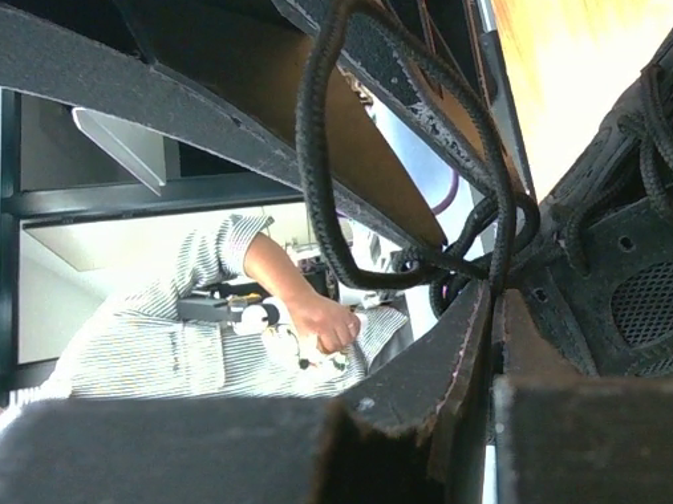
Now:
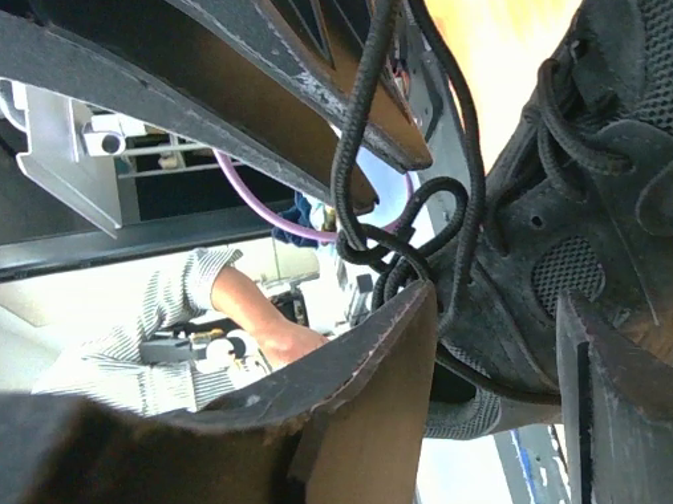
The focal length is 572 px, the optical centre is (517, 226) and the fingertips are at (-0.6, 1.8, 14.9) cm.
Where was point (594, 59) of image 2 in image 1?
out of view
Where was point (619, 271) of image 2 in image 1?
out of view
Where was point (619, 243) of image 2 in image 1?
out of view
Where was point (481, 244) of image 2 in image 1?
[559, 261]
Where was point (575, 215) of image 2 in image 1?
[672, 241]
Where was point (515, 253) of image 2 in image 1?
[597, 274]
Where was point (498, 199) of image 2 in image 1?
[583, 213]
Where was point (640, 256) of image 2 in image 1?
out of view
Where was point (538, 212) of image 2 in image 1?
[629, 234]
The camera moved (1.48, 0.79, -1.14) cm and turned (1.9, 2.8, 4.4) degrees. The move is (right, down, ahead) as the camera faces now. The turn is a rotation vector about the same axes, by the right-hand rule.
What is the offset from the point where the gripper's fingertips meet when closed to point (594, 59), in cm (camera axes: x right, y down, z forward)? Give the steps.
Same point in image 1: out of view, so can't triangulate
Depth ≈ 13.7 cm
Right of the camera = (x - centre x) · depth / focal length = (594 - 517) · 13.7 / 572 = 1.8 cm
Down from the camera = (y - centre y) · depth / focal length = (59 - 226) · 13.7 / 572 = -4.0 cm
From the fingertips = (right, down, depth) - fingertips = (1.8, -4.0, 13.7) - (-0.6, 1.8, 14.9) = (2.4, -5.8, -1.2) cm
Would the fingertips close on that exact spot? no
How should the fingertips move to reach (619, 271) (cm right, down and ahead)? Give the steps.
Same point in image 1: out of view, so can't triangulate
Depth ≈ 14.7 cm
Right of the camera = (x - centre x) · depth / focal length = (619 - 517) · 14.7 / 572 = 2.6 cm
Down from the camera = (y - centre y) · depth / focal length = (271 - 226) · 14.7 / 572 = 1.2 cm
From the fingertips = (right, down, depth) - fingertips = (2.6, 1.2, 14.7) - (-0.6, 1.8, 14.9) = (3.2, -0.6, -0.2) cm
Would the fingertips close on that exact spot? maybe
